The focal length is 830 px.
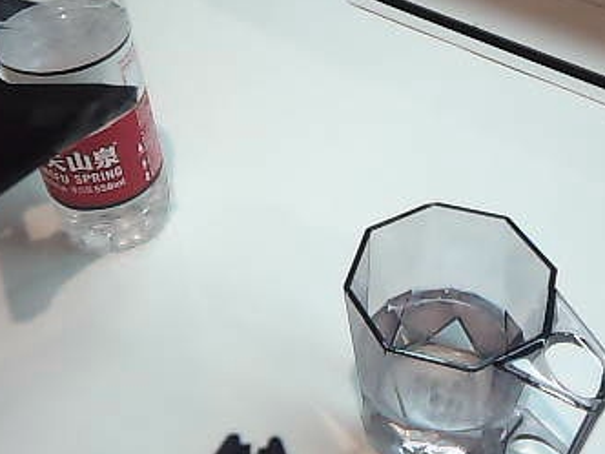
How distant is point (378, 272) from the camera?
350mm

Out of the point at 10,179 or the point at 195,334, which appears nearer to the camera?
the point at 10,179

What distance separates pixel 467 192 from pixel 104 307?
8.57 inches

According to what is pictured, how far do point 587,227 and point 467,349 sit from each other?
128mm

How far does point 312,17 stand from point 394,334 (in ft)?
1.06

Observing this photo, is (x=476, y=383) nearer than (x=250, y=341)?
Yes

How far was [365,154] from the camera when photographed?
0.52m

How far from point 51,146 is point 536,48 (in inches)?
14.47

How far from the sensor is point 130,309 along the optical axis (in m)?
0.45

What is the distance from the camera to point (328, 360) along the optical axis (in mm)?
420

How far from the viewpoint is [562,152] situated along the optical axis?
0.51 metres

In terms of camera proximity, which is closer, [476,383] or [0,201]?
[476,383]

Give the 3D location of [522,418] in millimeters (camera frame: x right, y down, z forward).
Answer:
(96, 83, 369)

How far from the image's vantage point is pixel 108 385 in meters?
0.42

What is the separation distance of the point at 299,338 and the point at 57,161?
0.15 meters

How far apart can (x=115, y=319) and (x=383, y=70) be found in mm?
261

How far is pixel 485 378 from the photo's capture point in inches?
11.80

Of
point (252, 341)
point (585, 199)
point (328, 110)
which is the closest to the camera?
point (252, 341)

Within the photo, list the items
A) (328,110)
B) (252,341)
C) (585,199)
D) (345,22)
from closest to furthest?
1. (252,341)
2. (585,199)
3. (328,110)
4. (345,22)

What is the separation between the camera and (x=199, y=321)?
0.44 metres

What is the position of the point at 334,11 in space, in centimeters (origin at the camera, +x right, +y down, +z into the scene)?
(2.5, -16.7, 63.3)

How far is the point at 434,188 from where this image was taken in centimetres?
49.7

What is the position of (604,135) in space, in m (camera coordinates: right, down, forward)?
(0.193, -0.058, 0.521)
